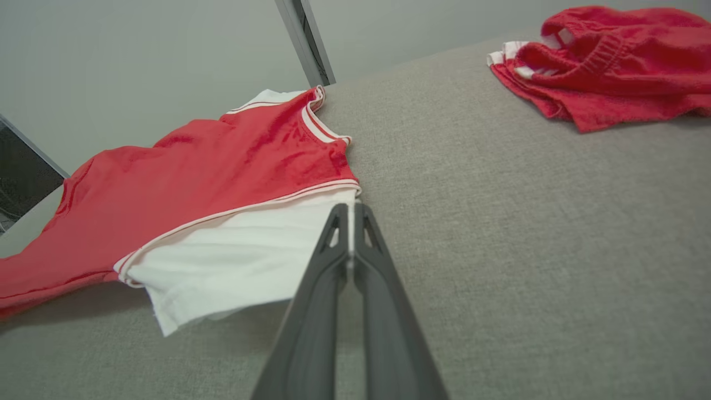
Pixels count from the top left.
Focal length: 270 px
Is the grey worktop at (x=527, y=223) at less than 7 centimetres from the camera? Yes or no?
No.
Determine the additional camera distance of point (x=422, y=69) over the red garment at (x=194, y=171). Use centimeters.
5.5 centimetres.
does point (x=194, y=30) exceed 100 centimetres in distance from the camera
Yes or no?
No.
i need the depth for point (x=235, y=386)
Use centimeters.
14.2 centimetres.
Looking at this photo, what's the depth of the white sleeve at (x=233, y=250), in centimeters?
17.2 centimetres.
